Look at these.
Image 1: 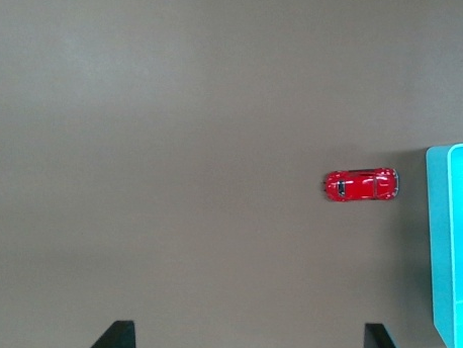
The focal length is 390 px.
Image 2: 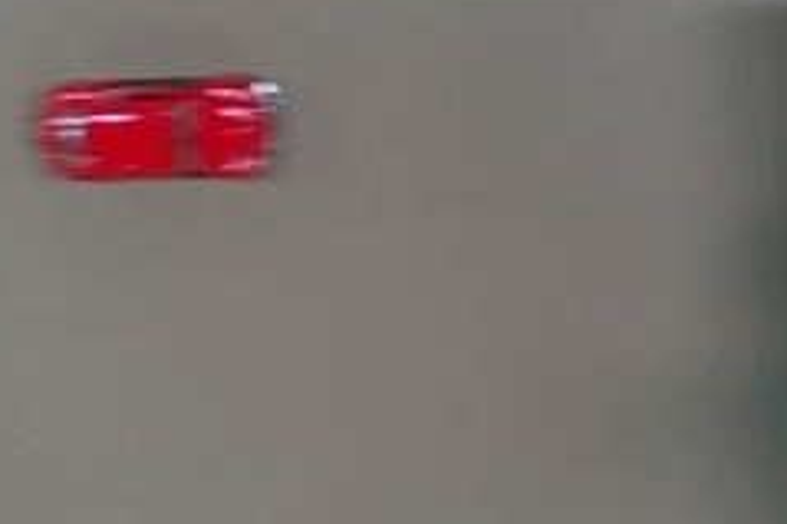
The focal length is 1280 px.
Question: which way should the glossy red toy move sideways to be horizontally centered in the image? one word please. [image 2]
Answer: right

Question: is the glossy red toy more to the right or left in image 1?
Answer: right

